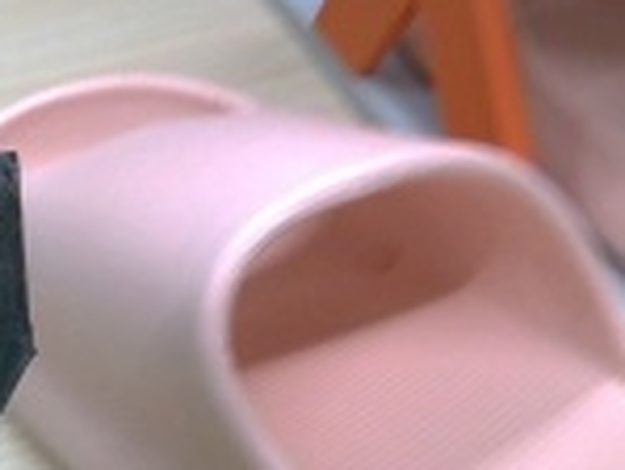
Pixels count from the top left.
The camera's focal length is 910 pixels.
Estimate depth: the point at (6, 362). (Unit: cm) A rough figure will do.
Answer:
~9 centimetres
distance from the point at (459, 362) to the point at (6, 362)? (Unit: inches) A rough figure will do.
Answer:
~5 inches
